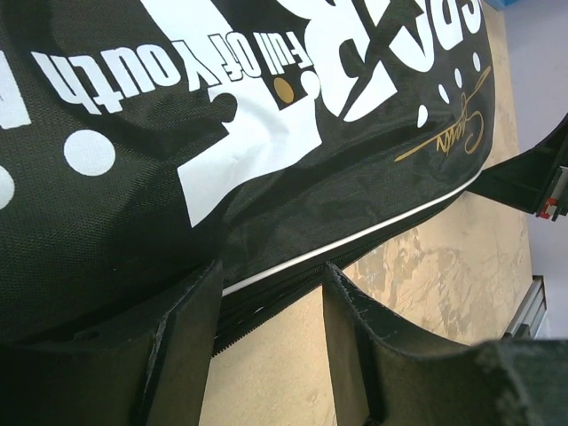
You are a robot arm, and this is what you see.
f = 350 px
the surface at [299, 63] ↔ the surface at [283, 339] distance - 14.0 cm
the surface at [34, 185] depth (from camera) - 7.8 cm
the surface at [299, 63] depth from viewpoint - 15.7 cm
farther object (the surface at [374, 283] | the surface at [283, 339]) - The surface at [374, 283]
